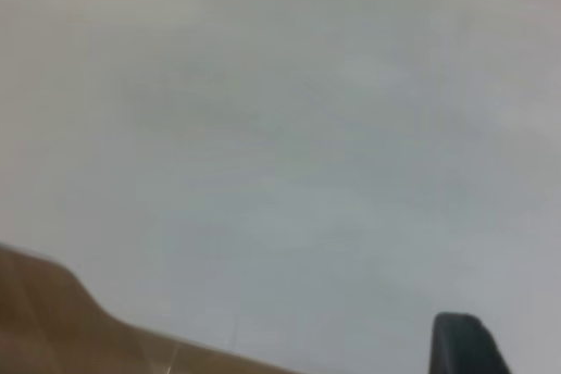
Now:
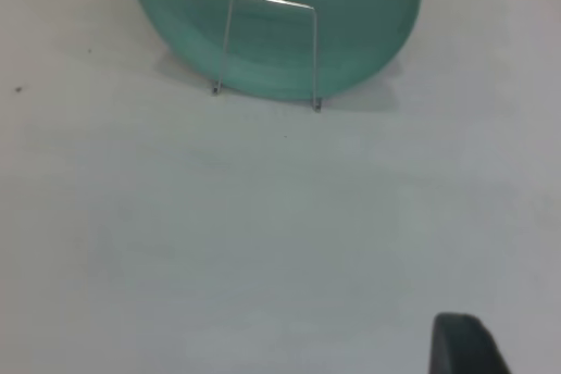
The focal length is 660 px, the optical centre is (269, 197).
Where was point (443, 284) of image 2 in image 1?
[518, 193]
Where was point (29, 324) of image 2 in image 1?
[88, 173]
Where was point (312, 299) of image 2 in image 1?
[376, 190]
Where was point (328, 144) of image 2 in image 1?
[421, 21]
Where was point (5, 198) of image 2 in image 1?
[71, 37]
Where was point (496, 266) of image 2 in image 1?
out of view
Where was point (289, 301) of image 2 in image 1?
[352, 189]
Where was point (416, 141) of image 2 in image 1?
[520, 30]
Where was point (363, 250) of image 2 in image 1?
[439, 146]
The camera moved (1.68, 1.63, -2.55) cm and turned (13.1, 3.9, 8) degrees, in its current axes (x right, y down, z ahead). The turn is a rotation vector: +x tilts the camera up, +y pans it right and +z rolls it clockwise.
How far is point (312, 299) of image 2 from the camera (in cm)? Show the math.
Same point in image 1: (376, 190)
Lens distortion: small
Corrected for the turn = (376, 190) rotated by (-13.1, -3.9, -8) degrees = (341, 330)
Parallax in y = 330 - 299 = 31 px
Pixels from centre = 330 - 197 = 133 px
Depth = (focal length · move down - pixels from centre · move ahead) / parallax = (660 · 1.63 - 133 · (-2.55)) / 31 = (1075.8 - (-339.15)) / 31 = 1414.95 / 31 = 45.6 cm
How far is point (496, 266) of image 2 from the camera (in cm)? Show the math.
Same point in image 1: out of view, so can't triangulate
Depth ≈ 47.6 cm
